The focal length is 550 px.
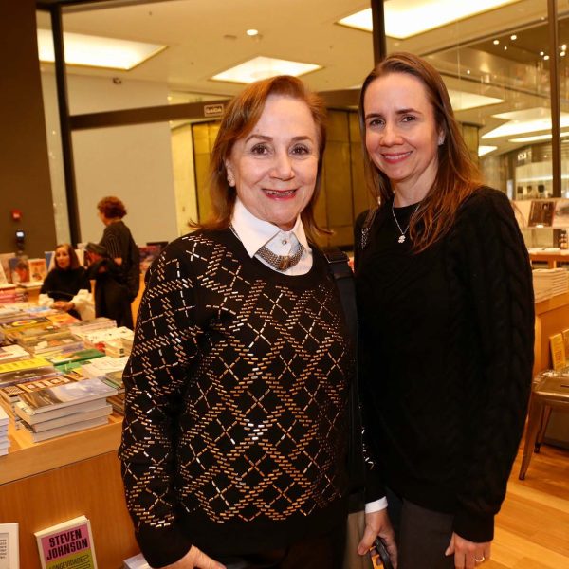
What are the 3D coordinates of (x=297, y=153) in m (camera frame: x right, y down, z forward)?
(0.03, -0.28, 1.17)

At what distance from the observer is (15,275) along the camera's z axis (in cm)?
580

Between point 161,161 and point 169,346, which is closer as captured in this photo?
point 169,346

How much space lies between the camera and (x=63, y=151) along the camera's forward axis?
25.9ft

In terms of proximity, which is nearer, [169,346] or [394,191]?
[169,346]

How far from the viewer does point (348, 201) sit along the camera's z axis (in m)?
12.6

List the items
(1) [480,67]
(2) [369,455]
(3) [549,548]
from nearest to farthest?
(2) [369,455] < (3) [549,548] < (1) [480,67]

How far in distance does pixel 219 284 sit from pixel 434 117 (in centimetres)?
67

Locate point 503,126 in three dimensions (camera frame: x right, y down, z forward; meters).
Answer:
(2.53, -1.83, 6.33)

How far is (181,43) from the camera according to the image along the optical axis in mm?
8125

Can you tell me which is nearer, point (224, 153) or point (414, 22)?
point (224, 153)

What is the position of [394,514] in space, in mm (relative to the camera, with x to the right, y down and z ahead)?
(284, 597, 1421)

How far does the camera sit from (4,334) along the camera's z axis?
2.93 m

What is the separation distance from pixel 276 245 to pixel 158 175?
9.21 meters

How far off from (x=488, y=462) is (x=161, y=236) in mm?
9438

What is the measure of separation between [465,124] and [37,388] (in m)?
5.71

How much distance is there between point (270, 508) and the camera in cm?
109

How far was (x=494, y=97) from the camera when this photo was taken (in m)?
6.37

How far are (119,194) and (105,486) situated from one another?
8527mm

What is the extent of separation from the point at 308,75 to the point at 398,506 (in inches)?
375

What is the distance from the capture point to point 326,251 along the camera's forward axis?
1.35m

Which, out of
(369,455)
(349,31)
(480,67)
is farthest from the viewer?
(349,31)

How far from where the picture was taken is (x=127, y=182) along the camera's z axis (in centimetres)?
964
